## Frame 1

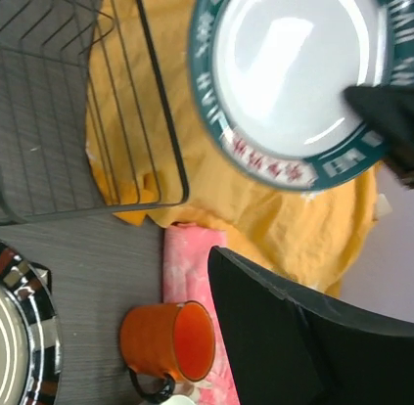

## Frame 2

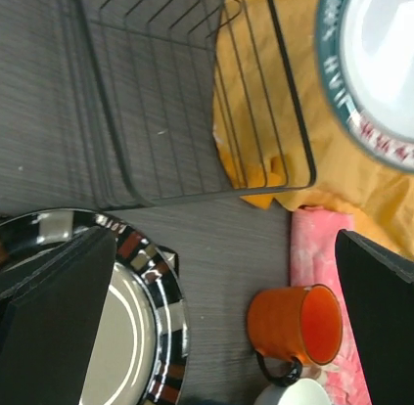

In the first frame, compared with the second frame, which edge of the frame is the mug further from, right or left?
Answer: right
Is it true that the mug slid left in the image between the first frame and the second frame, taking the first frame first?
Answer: no
